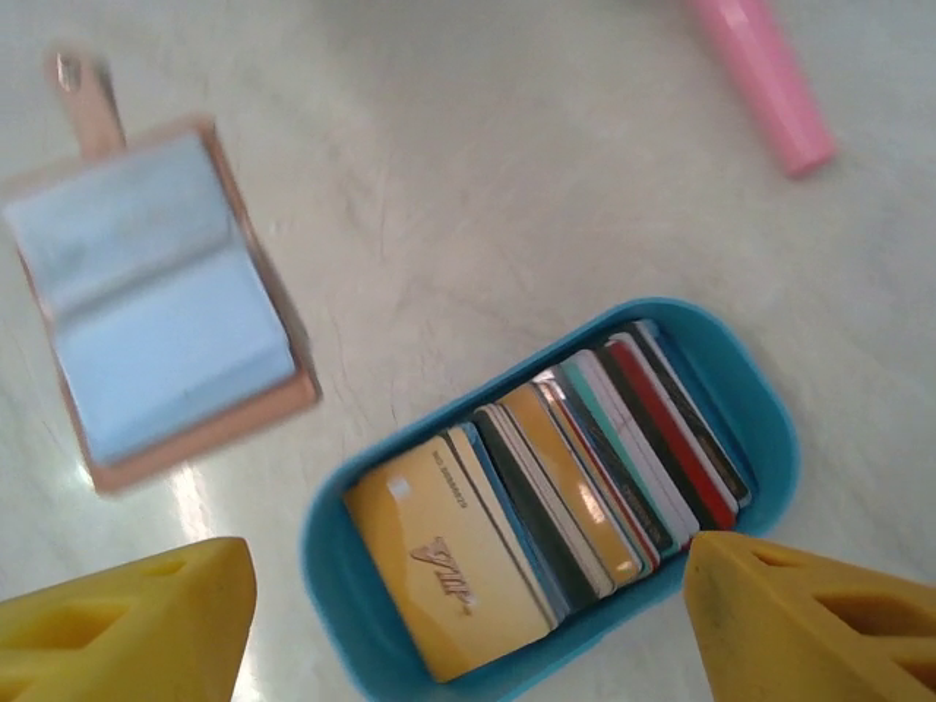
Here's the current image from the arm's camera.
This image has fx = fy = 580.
Length of the card at 459,591?
(a) 2.2in (b) 3.4in

(b) 3.4in

If you measured straight from the card at 459,591 to the blue tray at 356,607 with a ruler, what would you get?
(a) 0.9in (b) 1.7in (c) 0.5in (d) 2.9in

(b) 1.7in

What's the distance from my viewpoint to the card at 459,591?
(a) 4.4in (b) 17.8in (c) 8.9in

(c) 8.9in

